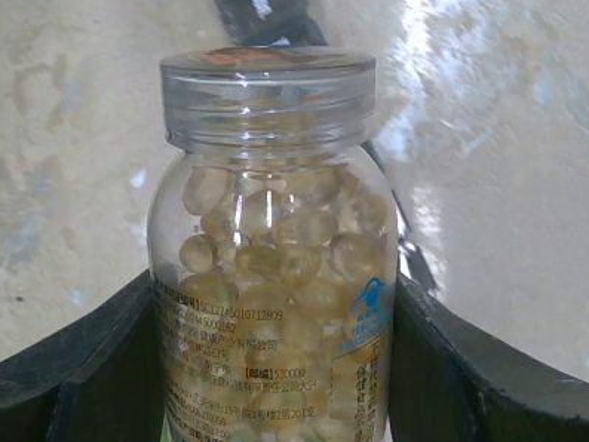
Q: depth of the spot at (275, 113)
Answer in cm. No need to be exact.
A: Approximately 10 cm.
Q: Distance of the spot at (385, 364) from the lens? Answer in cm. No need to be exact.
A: Looks like 12 cm.
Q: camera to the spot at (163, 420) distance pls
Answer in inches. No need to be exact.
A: Close to 5 in.
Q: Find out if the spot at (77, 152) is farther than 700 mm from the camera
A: no
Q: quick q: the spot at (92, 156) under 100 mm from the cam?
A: no
